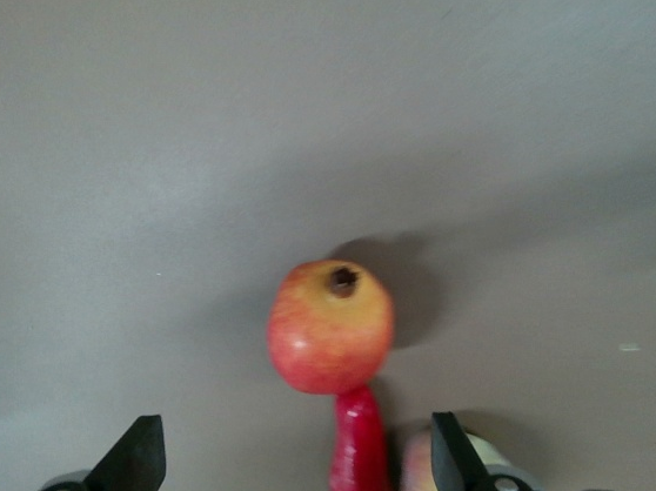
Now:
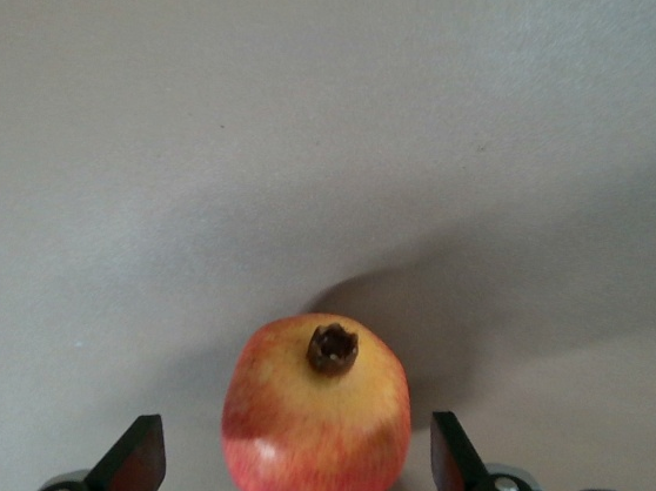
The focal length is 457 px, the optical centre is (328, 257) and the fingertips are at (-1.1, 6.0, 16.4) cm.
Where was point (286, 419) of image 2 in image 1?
[311, 322]
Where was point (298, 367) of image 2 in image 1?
[320, 290]
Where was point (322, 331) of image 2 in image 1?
[337, 270]
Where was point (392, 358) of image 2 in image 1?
[383, 291]
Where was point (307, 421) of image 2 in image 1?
[324, 323]
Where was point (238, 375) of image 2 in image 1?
[281, 294]
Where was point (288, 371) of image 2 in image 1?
[314, 293]
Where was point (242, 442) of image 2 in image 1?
[283, 335]
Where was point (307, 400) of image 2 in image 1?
[325, 311]
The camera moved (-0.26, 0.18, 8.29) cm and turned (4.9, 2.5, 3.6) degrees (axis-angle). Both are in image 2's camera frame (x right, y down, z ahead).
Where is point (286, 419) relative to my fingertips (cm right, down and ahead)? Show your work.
Match in image 1: (311, 322)
Lens distortion: small
Corrected for the turn = (311, 322) rotated by (-4.9, -2.5, -3.6) degrees = (296, 364)
Parallax in y = 364 − 419 = -55 px
Pixels from centre = 364 − 257 = 107 px
Depth = (focal length × move down − pixels from centre × move ahead) / parallax = (457 × 0.18 − 107 × 8.29) / (-55) = (82.26 − 887.03) / (-55) = -804.77 / (-55) = 14.6 cm
Right of the camera = (x − centre x) × depth / focal length = (286 − 328) × 14.6 / 457 = -1.3 cm
Down from the camera = (y − centre y) × depth / focal length = (419 − 257) × 14.6 / 457 = 5.2 cm
From the fingertips = (right, down, depth) − fingertips = (-1.3, 5.2, 14.6) − (-1.1, 6.0, 16.4) = (-0.2, -0.8, -1.8) cm
Would closing now pinch that exact spot? yes
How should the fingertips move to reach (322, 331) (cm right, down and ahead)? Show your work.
Match in image 1: (337, 270)
Lens distortion: small
Corrected for the turn = (337, 270) rotated by (-4.9, -2.5, -3.6) degrees = (319, 309)
Parallax in y = 309 − 331 = -22 px
Pixels from centre = 309 − 257 = 52 px
Depth = (focal length × move down − pixels from centre × move ahead) / parallax = (457 × 0.18 − 52 × 8.29) / (-22) = (82.26 − 431.08) / (-22) = -348.82 / (-22) = 15.9 cm
Right of the camera = (x − centre x) × depth / focal length = (322 − 328) × 15.9 / 457 = -0.2 cm
Down from the camera = (y − centre y) × depth / focal length = (331 − 257) × 15.9 / 457 = 2.6 cm
From the fingertips = (right, down, depth) − fingertips = (-0.2, 2.6, 15.9) − (-1.1, 6.0, 16.4) = (0.9, -3.4, -0.5) cm
Would closing now pinch that exact spot? no
